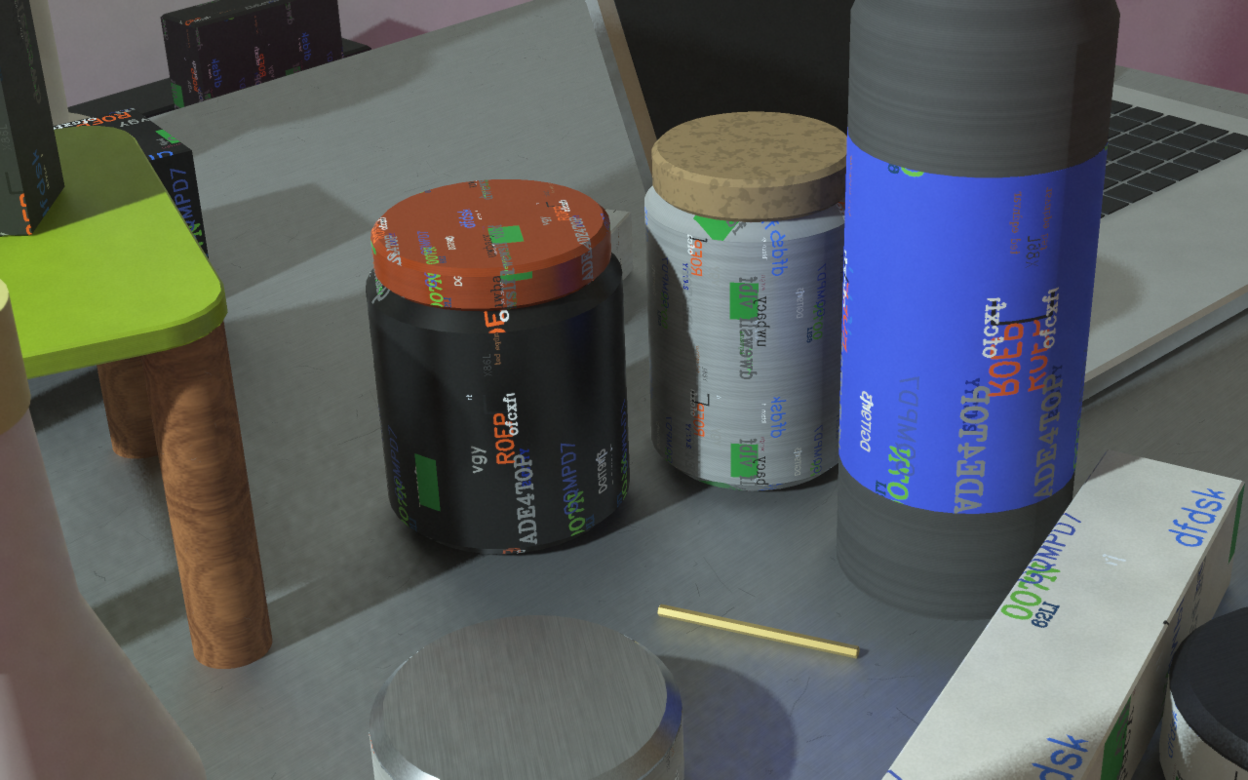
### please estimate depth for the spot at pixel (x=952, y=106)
I'd estimate 49.5 cm.

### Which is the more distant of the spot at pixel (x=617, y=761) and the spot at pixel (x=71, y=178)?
The spot at pixel (x=71, y=178), it's more distant.

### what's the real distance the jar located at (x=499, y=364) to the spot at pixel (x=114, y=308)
I get 12.4 cm.

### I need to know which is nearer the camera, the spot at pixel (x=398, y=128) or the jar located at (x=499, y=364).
Closer: the jar located at (x=499, y=364)

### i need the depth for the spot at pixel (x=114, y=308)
Looks like 51.0 cm.

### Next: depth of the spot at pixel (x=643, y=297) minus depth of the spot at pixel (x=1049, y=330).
26.2 cm behind.

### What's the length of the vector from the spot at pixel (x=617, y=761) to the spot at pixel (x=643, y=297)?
I'd say 35.5 cm.

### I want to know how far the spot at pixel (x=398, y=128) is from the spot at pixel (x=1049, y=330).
Close to 54.2 cm.

